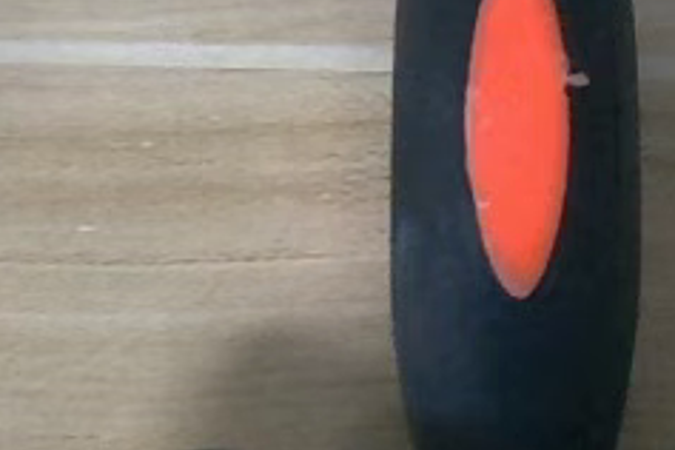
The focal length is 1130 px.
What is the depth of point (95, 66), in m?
0.141
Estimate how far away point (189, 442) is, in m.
0.125
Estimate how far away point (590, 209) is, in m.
0.105
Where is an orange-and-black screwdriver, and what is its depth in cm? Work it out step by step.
Pixel: (516, 274)
Edges: (411, 428), (616, 431)
Size in pixels = √((616 - 411)² + (431 - 428)²) = 205 px
Actual size ≈ 1.9 cm
Distance from the camera = focal length · actual size / size in pixels = 1130 · 1.9 / 205 = 10.5 cm
